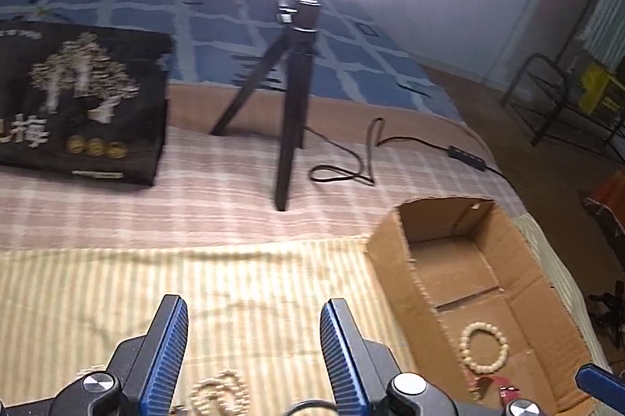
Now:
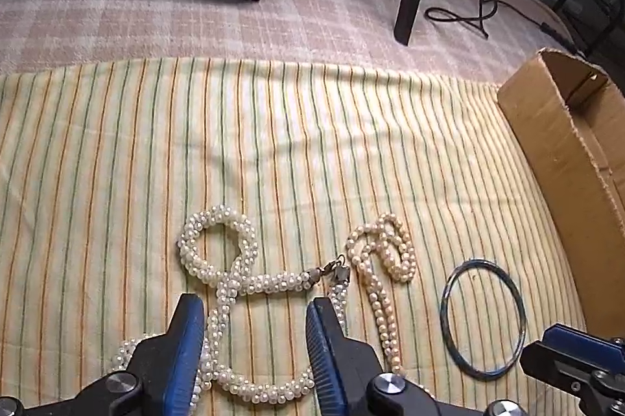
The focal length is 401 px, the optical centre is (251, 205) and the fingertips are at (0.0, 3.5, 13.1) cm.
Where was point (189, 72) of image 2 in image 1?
[87, 261]
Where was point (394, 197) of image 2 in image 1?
[237, 356]
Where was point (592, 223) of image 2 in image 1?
[438, 358]
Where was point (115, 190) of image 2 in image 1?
[33, 349]
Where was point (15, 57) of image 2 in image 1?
out of view
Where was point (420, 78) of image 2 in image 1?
[279, 248]
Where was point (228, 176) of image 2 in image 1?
[108, 343]
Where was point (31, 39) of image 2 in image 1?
out of view
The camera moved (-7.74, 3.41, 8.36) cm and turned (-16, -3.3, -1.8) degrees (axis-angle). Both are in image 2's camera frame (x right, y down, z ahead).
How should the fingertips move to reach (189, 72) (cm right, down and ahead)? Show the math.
Match in image 1: (87, 261)
Lens distortion: too large to triangulate
Depth by eye: about 22.7 cm
Right of the camera: about -3.7 cm
Down from the camera: about -7.9 cm
Offset = (right, down, depth) - fingertips = (-3.7, -7.9, 22.7) - (0.0, 3.5, 13.1) = (-3.7, -11.4, 9.6) cm
Between the fingers? no
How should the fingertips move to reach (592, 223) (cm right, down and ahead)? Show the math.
Match in image 1: (438, 358)
Lens distortion: too large to triangulate
Depth by eye: about 20.2 cm
Right of the camera: about 23.7 cm
Down from the camera: about 1.3 cm
Offset = (right, down, depth) - fingertips = (23.7, 1.3, 20.2) - (0.0, 3.5, 13.1) = (23.7, -2.2, 7.1) cm
Between the fingers? no
